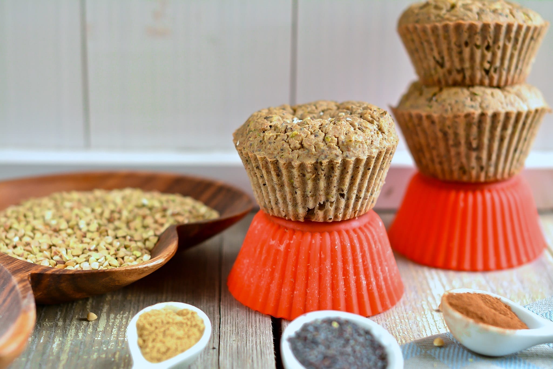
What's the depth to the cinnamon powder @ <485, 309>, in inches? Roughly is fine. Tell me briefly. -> Looks like 11 inches.
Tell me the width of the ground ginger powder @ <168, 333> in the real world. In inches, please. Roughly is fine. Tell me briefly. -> Something like 1 inch.
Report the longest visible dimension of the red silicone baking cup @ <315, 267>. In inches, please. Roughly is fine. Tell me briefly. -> 3 inches.
